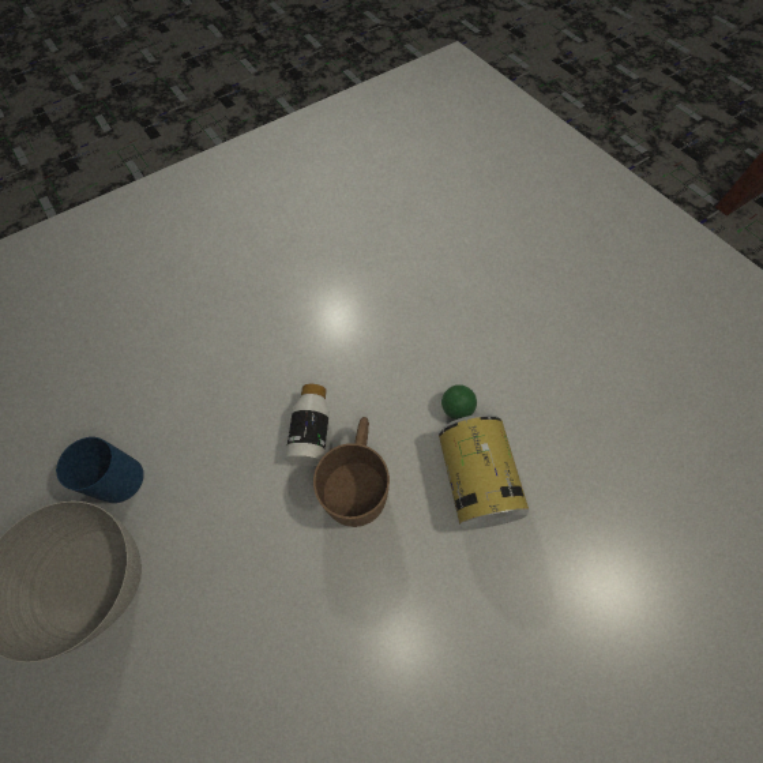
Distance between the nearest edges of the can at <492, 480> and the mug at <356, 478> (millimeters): 67
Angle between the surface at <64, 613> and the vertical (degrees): 90
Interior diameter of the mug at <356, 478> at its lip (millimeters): 74
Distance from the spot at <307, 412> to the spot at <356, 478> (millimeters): 96
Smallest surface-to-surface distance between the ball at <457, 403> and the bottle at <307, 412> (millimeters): 137
